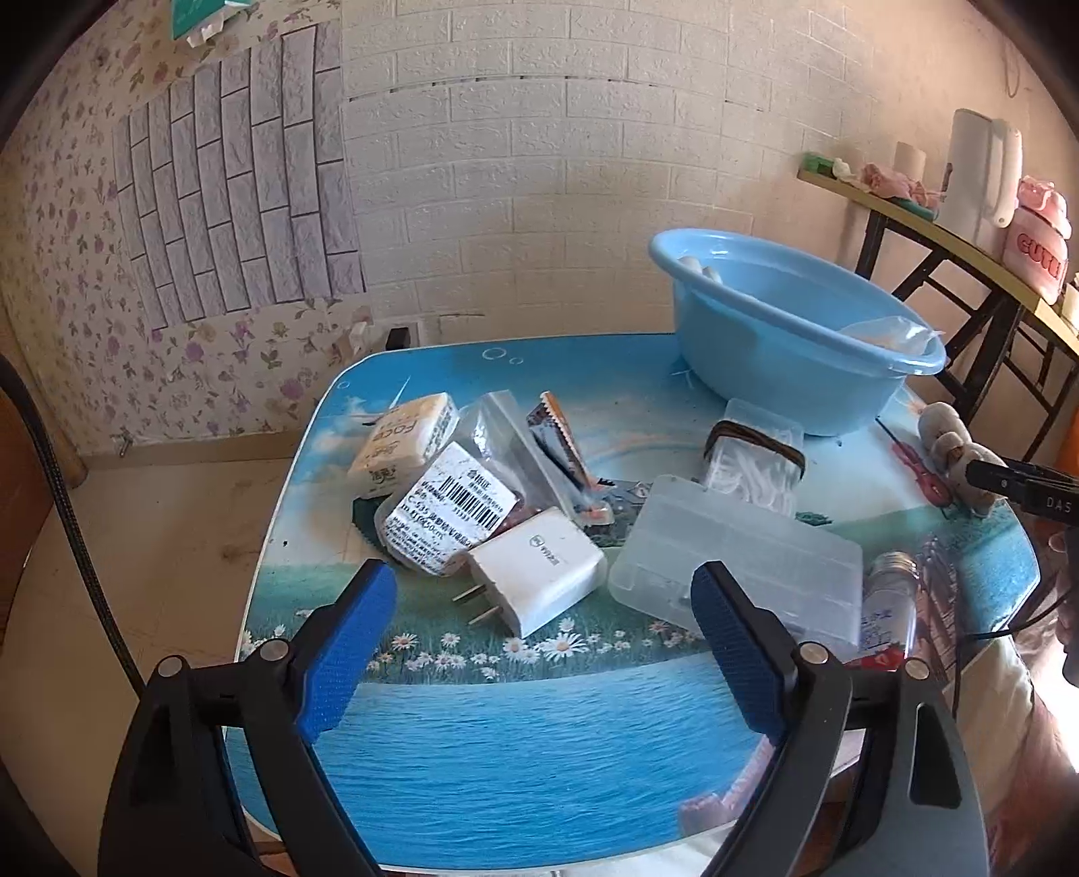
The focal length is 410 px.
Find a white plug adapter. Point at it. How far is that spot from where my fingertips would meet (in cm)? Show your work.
Where the fingertips would meet: pixel (541, 558), depth ≈ 13.1 cm
White plug adapter: pixel (539, 571), depth ≈ 15.4 cm
Forward = object depth - fingertip depth = 15.4 - 13.1 = 2.3 cm
Right of the fingertips ≈ -0.1 cm
Down from the fingertips ≈ 1.1 cm
Total distance = sqrt(forward^2 + right^2 + down^2) = sqrt(2.3^2 + (-0.1)^2 + 1.1^2) = 2.6 cm
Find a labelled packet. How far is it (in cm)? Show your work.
Position in the image: (447, 511)
Edge pixels: (397, 559), (488, 470)
Size in pixels = sqrt((488 - 397)^2 + (559 - 470)^2) = 127 px
Real size ≈ 5.3 cm
Distance = focal length * real size / size in pixels = 410 * 5.3 / 127 = 17.1 cm
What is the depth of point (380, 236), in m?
0.657
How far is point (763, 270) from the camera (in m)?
0.344
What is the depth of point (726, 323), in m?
0.223
